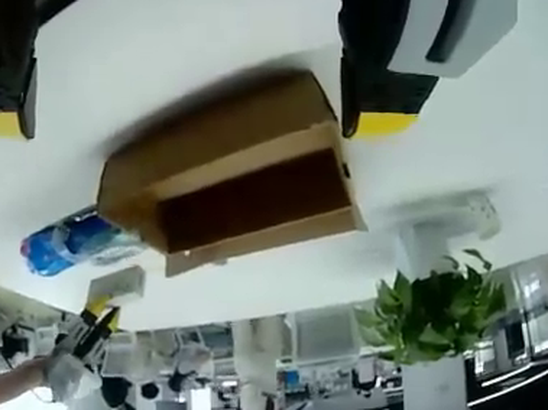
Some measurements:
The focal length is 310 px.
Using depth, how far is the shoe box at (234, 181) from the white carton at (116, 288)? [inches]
10.5 inches

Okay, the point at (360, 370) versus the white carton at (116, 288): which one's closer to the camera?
The white carton at (116, 288)

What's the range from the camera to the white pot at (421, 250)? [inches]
24.4 inches

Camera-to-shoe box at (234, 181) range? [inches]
18.0 inches

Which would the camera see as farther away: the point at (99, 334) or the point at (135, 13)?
The point at (99, 334)

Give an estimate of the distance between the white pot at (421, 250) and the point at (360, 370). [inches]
199.4 inches

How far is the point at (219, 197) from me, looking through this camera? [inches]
18.1 inches

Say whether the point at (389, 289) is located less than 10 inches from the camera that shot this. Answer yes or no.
No

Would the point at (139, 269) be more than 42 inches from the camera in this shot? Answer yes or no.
No

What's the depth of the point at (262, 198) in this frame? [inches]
17.1 inches

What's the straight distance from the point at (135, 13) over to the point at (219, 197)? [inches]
11.5 inches

